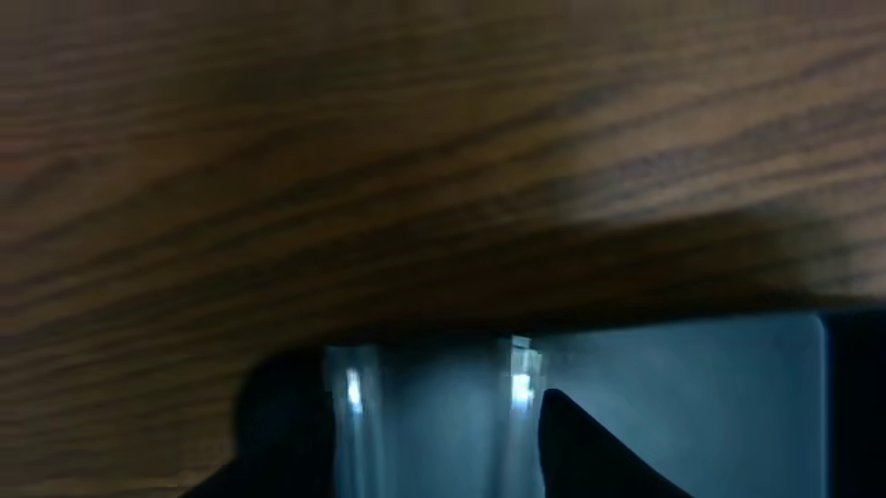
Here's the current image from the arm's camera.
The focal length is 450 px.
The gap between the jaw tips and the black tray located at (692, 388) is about 0.101 m.
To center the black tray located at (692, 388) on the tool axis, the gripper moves 0.084 m to the right and 0.033 m down.
